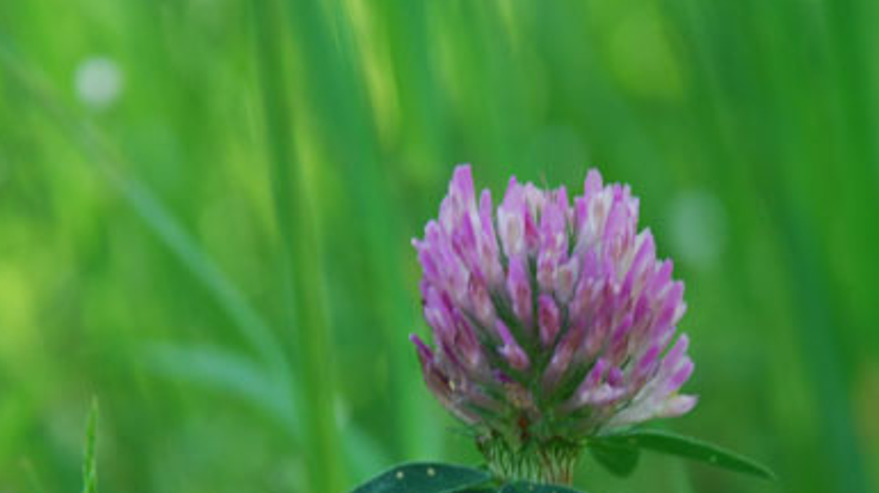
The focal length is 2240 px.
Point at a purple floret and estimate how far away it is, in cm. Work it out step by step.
Location: (549, 313)
Endpoints: (437, 217), (674, 416)
Apparent size = √((674 − 437)² + (416 − 217)²) = 309 px
Physical size ≈ 2.8 cm
Distance = focal length × physical size / apparent size = 2240 × 2.8 / 309 = 20.3 cm
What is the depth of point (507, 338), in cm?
19.7
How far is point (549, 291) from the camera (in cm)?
20.2
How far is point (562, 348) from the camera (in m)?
0.200
